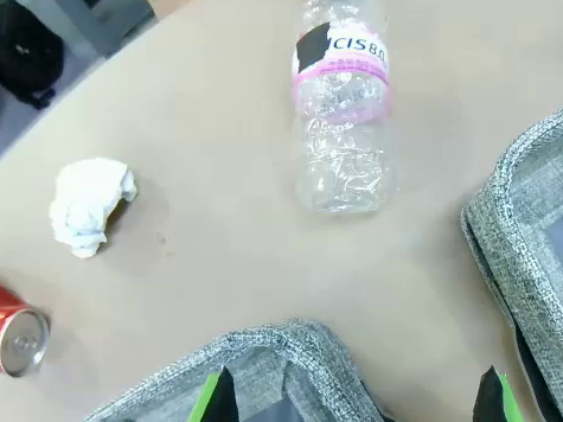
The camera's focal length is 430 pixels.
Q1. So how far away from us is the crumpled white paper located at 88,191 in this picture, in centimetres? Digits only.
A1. 24

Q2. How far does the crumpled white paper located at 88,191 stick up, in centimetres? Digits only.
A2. 4

